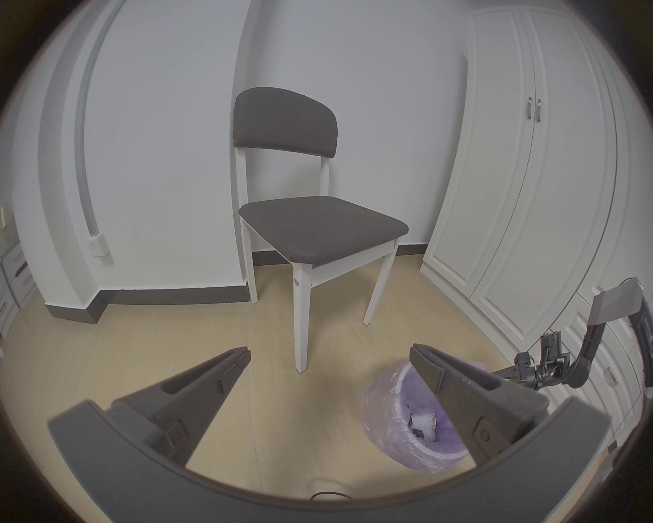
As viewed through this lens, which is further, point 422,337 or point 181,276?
point 422,337

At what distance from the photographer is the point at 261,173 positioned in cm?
73.2

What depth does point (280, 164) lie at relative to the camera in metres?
0.738

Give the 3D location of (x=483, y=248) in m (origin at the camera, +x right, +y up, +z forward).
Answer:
(0.764, 0.071, 0.674)

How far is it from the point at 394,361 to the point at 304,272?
1.694 feet

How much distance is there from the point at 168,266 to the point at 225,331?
1.127 ft

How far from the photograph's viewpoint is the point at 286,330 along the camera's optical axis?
0.635 metres

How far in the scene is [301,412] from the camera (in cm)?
39.8

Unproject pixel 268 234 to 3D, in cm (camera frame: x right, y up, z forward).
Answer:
(-11.3, 5.6, 33.3)

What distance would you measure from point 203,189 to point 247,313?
495 mm

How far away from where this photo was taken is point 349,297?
2.756 ft

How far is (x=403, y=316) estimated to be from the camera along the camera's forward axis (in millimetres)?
762

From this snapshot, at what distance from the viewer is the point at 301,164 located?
76.8 cm

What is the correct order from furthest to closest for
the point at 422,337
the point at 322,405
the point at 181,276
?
the point at 422,337 → the point at 181,276 → the point at 322,405

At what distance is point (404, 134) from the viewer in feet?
2.631

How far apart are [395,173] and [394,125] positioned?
0.901 feet

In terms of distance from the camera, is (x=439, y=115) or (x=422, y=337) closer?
(x=422, y=337)

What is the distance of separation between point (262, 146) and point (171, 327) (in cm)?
74.6

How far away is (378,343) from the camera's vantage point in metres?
0.629

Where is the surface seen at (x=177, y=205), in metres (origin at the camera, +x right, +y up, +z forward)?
(-0.493, 0.189, 0.459)

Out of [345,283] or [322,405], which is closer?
[322,405]

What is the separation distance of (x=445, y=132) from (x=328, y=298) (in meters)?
1.267

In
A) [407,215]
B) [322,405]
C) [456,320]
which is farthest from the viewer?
[407,215]
